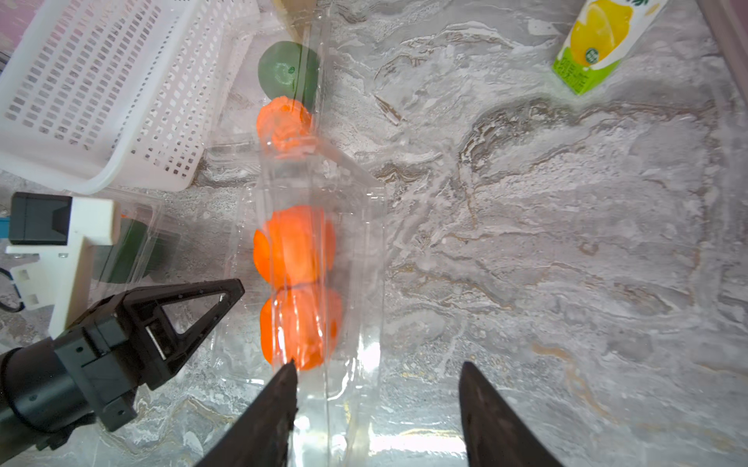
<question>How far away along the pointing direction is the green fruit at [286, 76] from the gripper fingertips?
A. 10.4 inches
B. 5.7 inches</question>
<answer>A</answer>
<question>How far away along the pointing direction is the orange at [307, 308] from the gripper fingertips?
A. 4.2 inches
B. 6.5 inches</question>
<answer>A</answer>
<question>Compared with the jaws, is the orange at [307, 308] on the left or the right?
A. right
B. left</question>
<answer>B</answer>
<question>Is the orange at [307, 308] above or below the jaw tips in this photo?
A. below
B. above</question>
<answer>B</answer>
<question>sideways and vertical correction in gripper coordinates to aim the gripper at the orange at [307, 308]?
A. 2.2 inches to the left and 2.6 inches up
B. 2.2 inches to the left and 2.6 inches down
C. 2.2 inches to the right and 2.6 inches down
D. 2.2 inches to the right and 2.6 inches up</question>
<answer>B</answer>
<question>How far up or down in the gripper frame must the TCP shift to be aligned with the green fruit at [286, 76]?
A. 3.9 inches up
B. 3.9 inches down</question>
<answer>A</answer>
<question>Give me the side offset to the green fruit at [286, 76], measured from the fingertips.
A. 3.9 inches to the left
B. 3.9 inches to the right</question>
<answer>A</answer>
